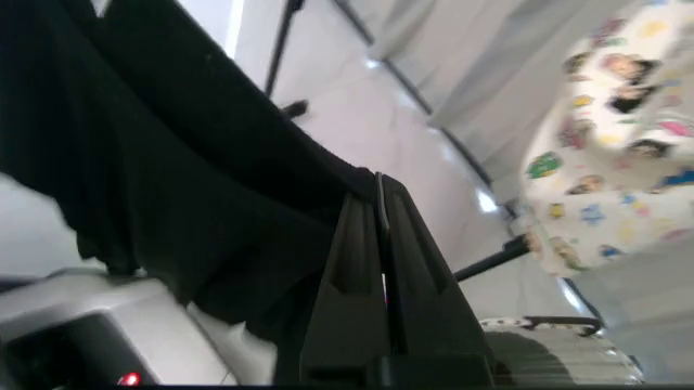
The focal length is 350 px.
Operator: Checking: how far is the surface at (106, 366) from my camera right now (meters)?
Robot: ~0.536 meters
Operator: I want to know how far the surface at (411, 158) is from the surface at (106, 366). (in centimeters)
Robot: ~109.8 centimeters
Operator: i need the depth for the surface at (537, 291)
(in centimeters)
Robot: ~125.9 centimeters
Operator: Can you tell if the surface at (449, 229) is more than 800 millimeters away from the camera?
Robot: yes
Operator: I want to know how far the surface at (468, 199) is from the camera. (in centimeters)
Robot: ~134.8 centimeters
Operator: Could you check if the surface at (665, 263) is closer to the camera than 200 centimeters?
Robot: yes
